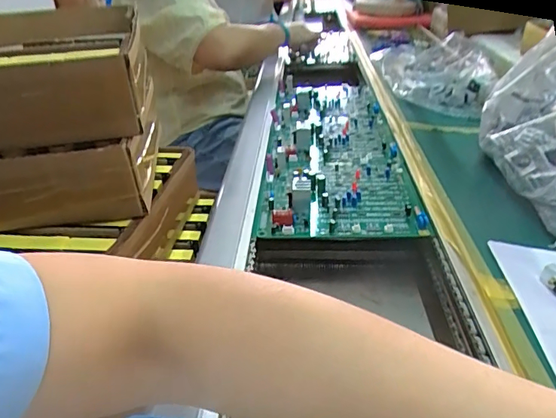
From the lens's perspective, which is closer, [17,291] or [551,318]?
[17,291]

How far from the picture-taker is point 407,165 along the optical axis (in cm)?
59.9

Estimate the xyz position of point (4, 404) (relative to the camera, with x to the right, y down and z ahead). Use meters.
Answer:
(-0.096, 0.068, 0.159)

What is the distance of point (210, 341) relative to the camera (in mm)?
194

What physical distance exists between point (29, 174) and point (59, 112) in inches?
2.22

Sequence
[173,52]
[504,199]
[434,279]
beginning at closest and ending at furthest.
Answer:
[434,279]
[504,199]
[173,52]

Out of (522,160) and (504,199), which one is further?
(504,199)

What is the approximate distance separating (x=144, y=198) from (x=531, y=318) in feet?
1.089

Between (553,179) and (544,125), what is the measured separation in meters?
0.070

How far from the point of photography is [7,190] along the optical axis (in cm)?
37.9

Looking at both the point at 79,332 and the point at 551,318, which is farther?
the point at 551,318

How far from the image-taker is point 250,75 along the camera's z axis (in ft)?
5.746

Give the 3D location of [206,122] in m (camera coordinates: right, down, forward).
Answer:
(-0.181, -0.217, 1.140)

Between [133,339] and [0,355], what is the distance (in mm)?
50

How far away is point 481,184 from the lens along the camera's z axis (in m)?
0.579

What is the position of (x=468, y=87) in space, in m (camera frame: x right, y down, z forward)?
(0.344, -0.220, 0.821)

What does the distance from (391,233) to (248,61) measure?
2.150 ft

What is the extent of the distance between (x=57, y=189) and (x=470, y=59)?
0.875 m

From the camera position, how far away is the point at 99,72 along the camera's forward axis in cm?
37.2

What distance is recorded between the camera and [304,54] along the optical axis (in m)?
1.215

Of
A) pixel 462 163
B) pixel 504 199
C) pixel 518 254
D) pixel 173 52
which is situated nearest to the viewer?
pixel 518 254

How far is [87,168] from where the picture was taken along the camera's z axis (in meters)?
0.377

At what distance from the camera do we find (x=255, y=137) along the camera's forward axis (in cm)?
68.8
